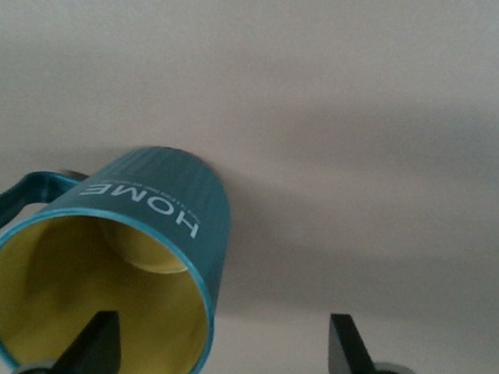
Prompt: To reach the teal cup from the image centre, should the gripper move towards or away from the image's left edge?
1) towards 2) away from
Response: 1

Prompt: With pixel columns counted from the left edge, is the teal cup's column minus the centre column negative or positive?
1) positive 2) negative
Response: 2

